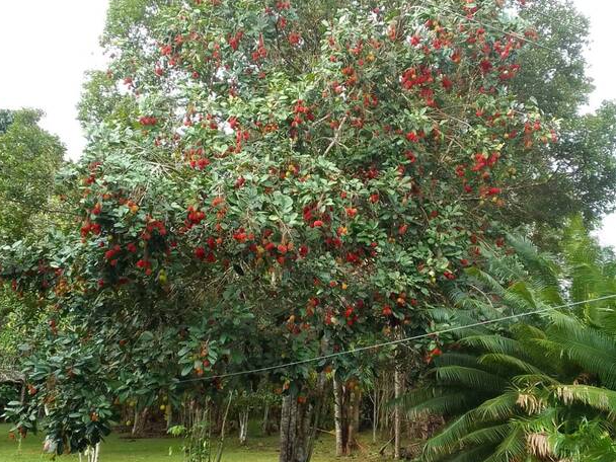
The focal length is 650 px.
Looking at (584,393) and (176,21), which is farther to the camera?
(176,21)

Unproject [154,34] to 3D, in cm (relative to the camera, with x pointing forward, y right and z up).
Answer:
(918, -217, 277)

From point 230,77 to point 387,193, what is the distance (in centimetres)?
267

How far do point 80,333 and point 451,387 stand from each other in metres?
4.17

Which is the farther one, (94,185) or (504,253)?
(504,253)

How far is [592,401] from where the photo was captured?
18.3 ft

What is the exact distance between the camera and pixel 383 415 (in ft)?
58.7

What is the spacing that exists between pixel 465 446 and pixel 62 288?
4630 millimetres

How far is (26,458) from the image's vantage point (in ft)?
46.5

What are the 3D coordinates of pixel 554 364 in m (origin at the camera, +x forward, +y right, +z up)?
(6.79, 2.59, -1.40)

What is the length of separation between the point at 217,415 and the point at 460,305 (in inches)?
269

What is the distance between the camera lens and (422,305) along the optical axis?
21.1ft

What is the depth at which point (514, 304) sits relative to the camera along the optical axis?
22.9 feet

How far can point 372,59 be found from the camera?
672 centimetres

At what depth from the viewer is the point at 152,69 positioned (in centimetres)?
830

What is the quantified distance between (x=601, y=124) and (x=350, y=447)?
8973mm

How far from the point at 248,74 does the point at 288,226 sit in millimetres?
3273

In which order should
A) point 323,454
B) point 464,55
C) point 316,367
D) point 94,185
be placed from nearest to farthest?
point 94,185, point 316,367, point 464,55, point 323,454

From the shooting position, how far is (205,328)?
5259 millimetres

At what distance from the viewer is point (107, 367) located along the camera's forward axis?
5645mm

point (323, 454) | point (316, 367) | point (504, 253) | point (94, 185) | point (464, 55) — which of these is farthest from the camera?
point (323, 454)

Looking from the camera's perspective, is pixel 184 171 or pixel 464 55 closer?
pixel 184 171

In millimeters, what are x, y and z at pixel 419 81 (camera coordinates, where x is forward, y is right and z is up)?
(6909, 1196, 1597)
